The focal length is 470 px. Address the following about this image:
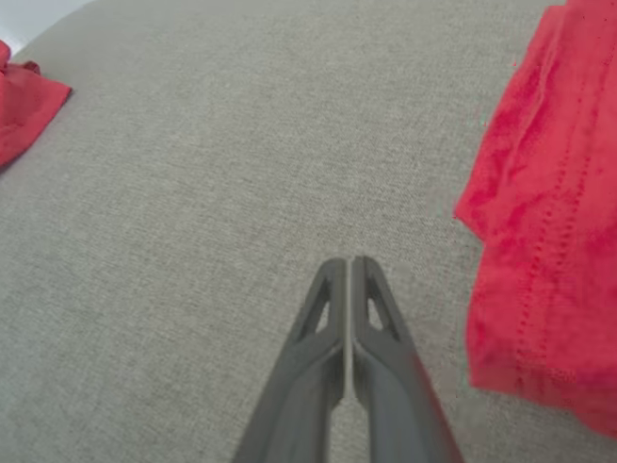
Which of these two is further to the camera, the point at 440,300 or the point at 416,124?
the point at 416,124

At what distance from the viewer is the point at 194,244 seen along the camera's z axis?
21.1 centimetres

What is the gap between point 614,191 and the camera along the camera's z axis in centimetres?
10.1

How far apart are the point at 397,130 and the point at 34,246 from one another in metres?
0.199

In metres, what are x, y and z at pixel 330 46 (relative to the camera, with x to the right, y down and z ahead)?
(0.013, -0.106, 0.271)

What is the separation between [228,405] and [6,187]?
0.238 metres

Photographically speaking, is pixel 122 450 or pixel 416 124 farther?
pixel 416 124

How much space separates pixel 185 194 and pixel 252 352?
0.101m

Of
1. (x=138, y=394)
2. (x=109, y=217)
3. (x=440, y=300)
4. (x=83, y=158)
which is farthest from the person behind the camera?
(x=83, y=158)

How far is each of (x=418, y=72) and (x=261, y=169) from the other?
90mm

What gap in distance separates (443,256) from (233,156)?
127 millimetres

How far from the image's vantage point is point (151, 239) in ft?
0.740

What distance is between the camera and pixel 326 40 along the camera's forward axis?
276 millimetres

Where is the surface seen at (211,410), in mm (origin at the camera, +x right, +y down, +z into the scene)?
(-33, 61, 159)

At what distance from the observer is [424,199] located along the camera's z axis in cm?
17.5

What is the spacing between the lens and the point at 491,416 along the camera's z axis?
12.1 centimetres

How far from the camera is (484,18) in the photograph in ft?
0.772

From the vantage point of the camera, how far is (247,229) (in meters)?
0.205

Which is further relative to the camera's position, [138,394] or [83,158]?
[83,158]

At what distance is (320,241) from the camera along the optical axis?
0.183 meters

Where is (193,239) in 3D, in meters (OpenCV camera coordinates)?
(-0.051, 0.003, 0.214)

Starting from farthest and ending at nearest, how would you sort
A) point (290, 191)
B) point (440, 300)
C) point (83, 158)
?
point (83, 158) → point (290, 191) → point (440, 300)

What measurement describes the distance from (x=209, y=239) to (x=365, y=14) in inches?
6.73
